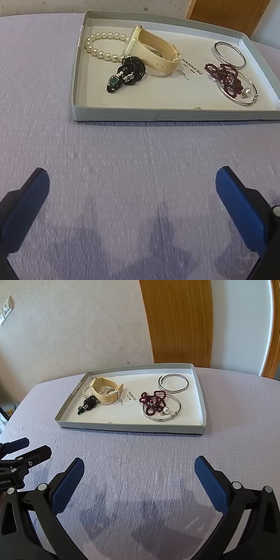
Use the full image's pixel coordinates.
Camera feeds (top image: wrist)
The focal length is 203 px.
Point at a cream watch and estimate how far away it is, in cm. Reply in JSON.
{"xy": [154, 55], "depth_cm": 22.8}
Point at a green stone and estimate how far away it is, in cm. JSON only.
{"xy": [113, 80], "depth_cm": 22.1}
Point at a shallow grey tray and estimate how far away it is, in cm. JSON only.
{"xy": [167, 115], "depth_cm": 20.0}
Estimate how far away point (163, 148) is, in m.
0.20
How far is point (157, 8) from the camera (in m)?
0.35
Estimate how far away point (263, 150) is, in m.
0.21
